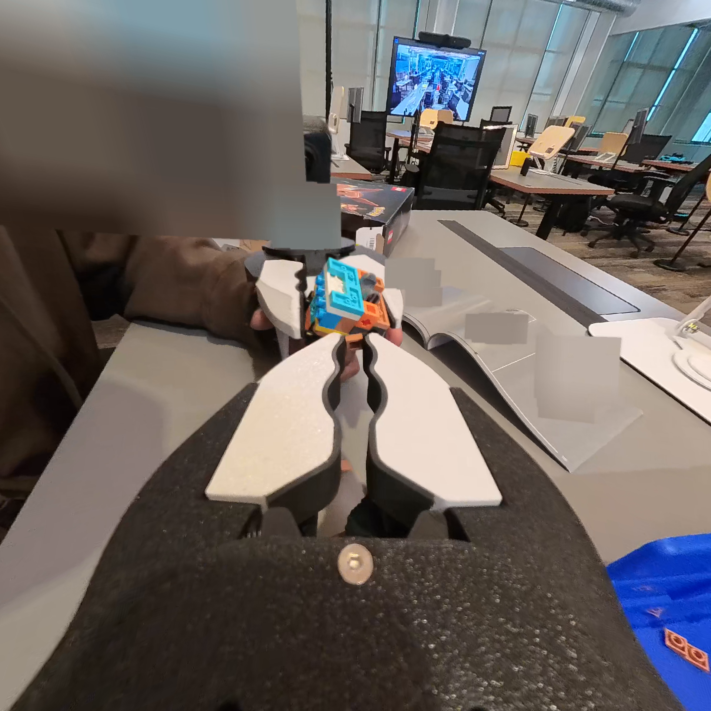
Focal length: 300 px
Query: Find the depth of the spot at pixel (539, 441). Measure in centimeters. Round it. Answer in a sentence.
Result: Seen from the camera, the spot at pixel (539, 441) lies at a depth of 25cm.
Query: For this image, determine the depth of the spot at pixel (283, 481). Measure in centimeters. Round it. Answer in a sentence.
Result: The spot at pixel (283, 481) appears at a camera distance of 7cm.
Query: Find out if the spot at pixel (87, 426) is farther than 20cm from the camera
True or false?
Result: True
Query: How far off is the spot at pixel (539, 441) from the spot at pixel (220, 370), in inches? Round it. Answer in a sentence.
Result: Measured in 3D, the distance from the spot at pixel (220, 370) to the spot at pixel (539, 441) is 12in.
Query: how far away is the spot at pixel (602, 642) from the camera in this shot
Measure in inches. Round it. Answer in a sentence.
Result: From the viewpoint of this photo, the spot at pixel (602, 642) is 2in away.
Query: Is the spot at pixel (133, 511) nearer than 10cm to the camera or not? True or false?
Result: True
